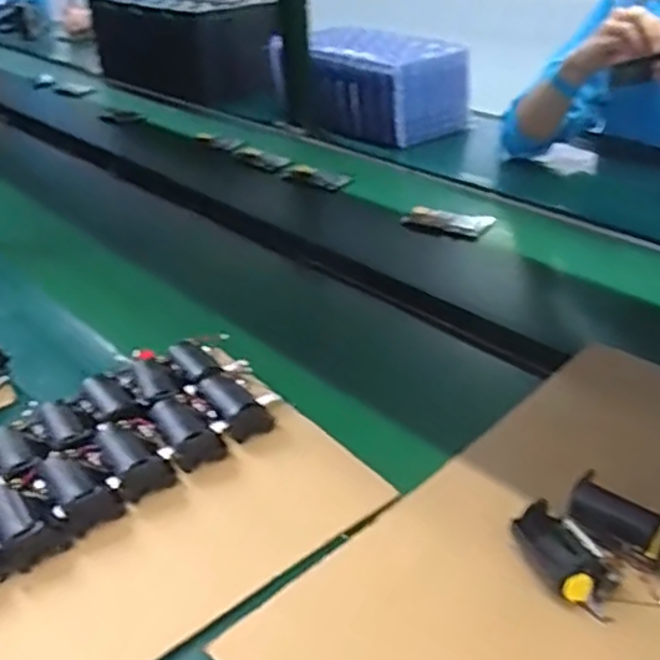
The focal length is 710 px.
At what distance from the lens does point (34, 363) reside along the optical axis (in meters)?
0.81

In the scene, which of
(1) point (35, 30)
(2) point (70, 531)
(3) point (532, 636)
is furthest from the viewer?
(1) point (35, 30)

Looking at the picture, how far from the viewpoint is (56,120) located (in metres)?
1.85

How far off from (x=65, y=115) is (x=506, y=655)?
1761 millimetres

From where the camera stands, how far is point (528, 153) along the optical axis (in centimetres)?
125.4

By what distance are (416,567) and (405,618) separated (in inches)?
1.56

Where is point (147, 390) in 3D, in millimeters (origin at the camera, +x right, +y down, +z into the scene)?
(-173, 57, 676)

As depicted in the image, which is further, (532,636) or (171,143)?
(171,143)

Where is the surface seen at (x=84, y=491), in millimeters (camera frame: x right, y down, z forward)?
(-201, 132, 582)

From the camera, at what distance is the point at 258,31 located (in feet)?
5.02

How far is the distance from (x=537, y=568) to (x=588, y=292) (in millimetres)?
827

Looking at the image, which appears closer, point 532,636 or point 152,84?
point 532,636

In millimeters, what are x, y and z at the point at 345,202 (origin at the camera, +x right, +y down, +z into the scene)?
(32, -260, 1448)

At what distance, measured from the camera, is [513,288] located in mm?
1324

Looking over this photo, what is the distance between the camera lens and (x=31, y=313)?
0.91 meters

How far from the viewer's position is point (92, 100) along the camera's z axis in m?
1.82

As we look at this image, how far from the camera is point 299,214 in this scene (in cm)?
150.0

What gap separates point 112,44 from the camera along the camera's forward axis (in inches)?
71.91

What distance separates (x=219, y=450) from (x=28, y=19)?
2.30m

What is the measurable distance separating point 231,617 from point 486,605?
182 mm

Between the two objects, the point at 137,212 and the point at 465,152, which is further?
the point at 465,152

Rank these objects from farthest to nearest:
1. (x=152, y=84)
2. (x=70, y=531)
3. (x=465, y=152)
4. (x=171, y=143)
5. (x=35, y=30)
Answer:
(x=35, y=30)
(x=152, y=84)
(x=171, y=143)
(x=465, y=152)
(x=70, y=531)

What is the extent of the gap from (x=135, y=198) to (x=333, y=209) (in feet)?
1.37
